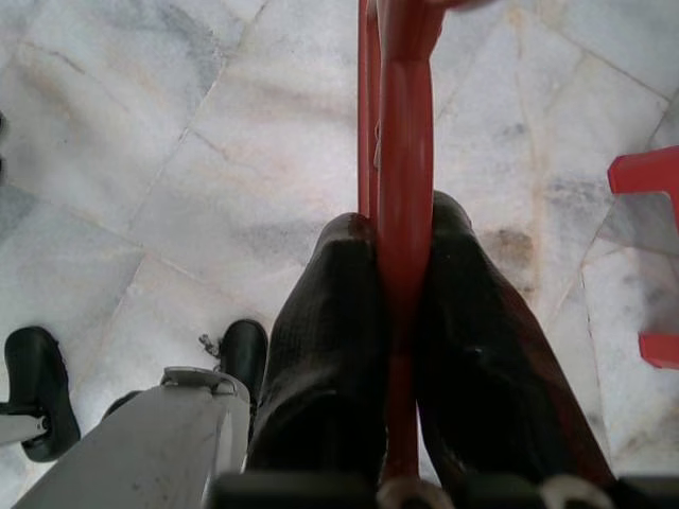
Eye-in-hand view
Is the camera closer to the spot at (379, 234) than to the spot at (98, 73)?
Yes
Does the spot at (128, 151) lie beyond 0.83 metres of the camera?
No
Along the viewing direction, how far away is the spot at (120, 125)? In meters, please.
0.647 metres
How far does the spot at (629, 408) lie from the point of view of this shot? In meters, please.
0.701 metres
How far does the camera sit from the spot at (503, 242)? In meters, please.
0.693 metres
For this image, determine the depth of the spot at (7, 469). In meters, please.
0.614 metres
